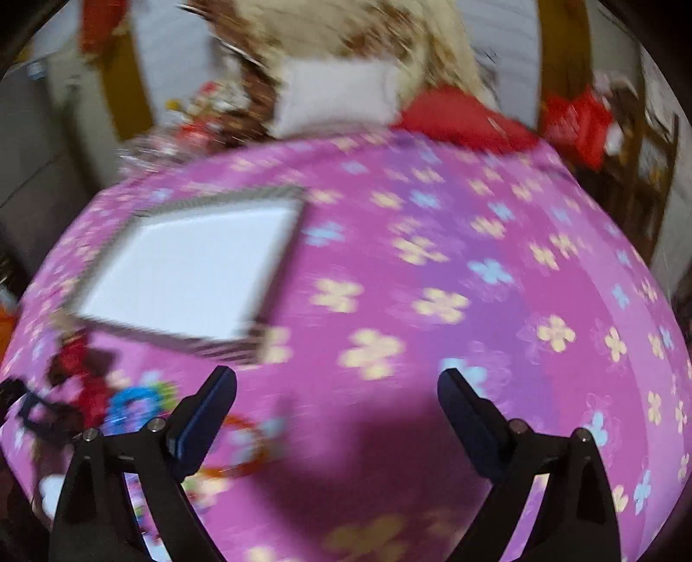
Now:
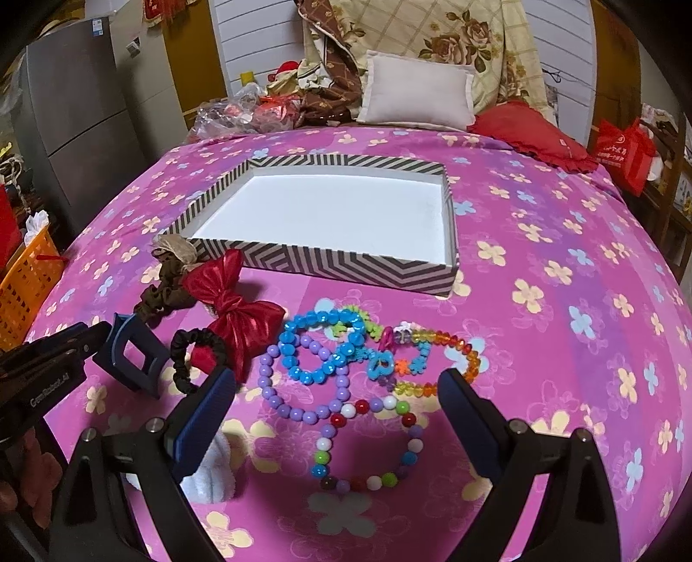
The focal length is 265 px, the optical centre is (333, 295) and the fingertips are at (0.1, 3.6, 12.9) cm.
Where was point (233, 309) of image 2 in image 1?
[87, 383]
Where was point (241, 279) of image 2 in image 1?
[105, 349]
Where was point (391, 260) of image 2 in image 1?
[175, 338]
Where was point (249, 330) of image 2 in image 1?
[92, 404]
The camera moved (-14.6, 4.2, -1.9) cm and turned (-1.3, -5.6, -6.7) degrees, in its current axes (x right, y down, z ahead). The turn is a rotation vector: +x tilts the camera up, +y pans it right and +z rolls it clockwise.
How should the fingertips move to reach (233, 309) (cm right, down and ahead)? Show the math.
Same point in image 1: (87, 383)
Lens distortion: too large to triangulate
Depth: about 19.7 cm
Right of the camera: about -7.8 cm
Down from the camera: about 1.1 cm
Offset = (right, down, depth) - fingertips = (-7.8, 1.1, 19.7) - (0.1, 3.6, 12.9) = (-7.9, -2.5, 6.8) cm
If I closed now, would that point be between the fingertips? no
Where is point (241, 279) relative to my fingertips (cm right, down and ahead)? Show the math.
Same point in image 1: (105, 349)
Lens distortion: too large to triangulate
Depth: about 25.7 cm
Right of the camera: about -9.4 cm
Down from the camera: about -1.6 cm
Offset = (right, down, depth) - fingertips = (-9.4, -1.6, 25.7) - (0.1, 3.6, 12.9) = (-9.5, -5.2, 12.8) cm
If I closed now, would that point be between the fingertips? no
